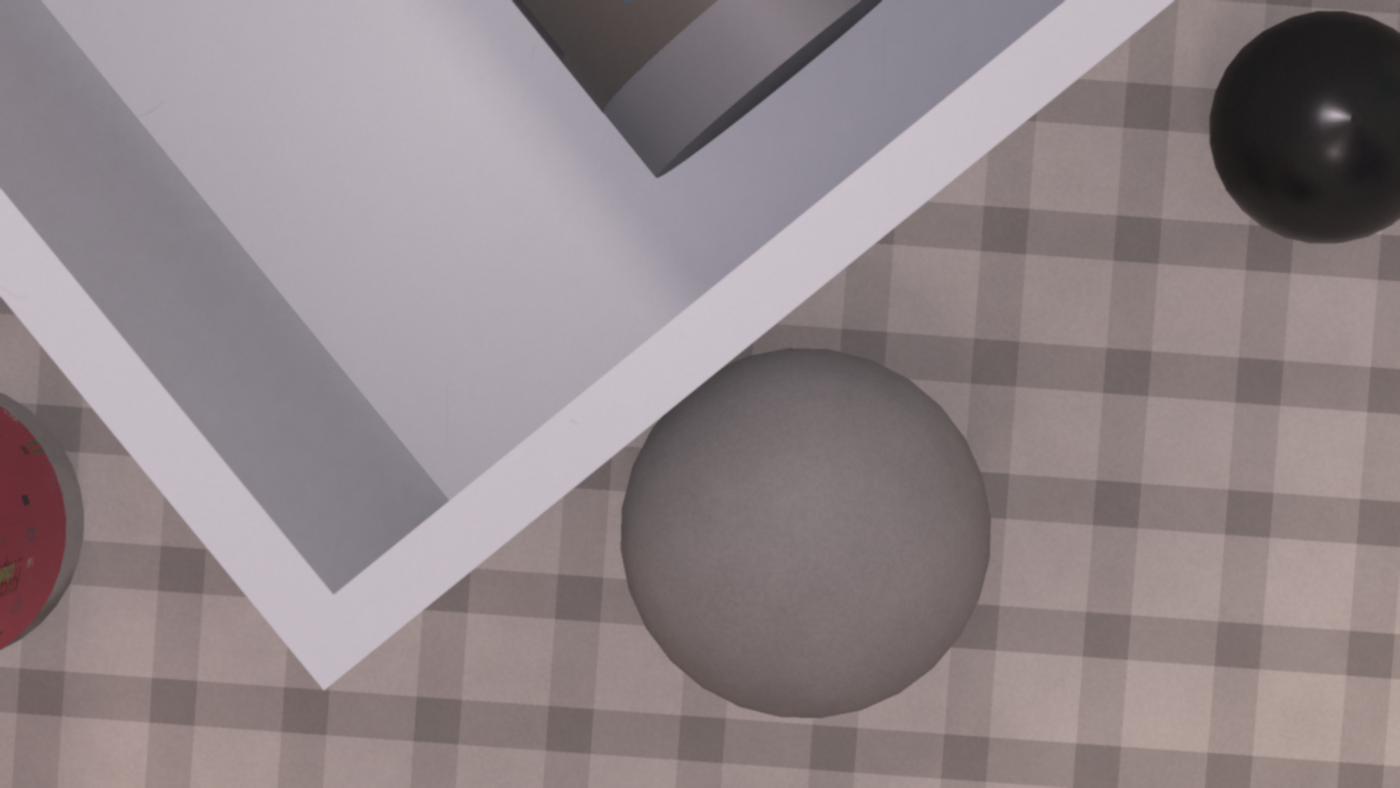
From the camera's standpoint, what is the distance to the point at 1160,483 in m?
0.504

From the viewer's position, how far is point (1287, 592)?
19.88 inches

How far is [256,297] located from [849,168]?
4.56 inches

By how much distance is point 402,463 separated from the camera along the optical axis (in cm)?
47.9

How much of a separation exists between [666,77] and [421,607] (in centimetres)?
13.9

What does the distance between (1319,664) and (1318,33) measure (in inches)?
4.86

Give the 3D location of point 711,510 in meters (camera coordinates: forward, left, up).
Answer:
(0.442, -0.002, -0.020)

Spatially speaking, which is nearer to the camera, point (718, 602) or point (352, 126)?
point (718, 602)

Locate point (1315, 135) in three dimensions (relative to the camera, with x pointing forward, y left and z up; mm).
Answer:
(461, -109, 46)

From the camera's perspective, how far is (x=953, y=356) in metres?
0.503

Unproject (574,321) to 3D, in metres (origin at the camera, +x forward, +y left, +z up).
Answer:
(0.500, 0.024, 0.014)

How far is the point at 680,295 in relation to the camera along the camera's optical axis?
1.639 feet

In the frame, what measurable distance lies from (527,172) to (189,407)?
170mm

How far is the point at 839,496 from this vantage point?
43.8 centimetres

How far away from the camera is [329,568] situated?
1.129 ft

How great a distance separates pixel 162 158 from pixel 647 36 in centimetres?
10.4

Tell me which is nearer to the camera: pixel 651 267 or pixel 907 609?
pixel 907 609

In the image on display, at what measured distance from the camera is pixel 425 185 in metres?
0.499

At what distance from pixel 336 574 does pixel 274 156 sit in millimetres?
171

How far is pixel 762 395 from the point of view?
1.475 feet
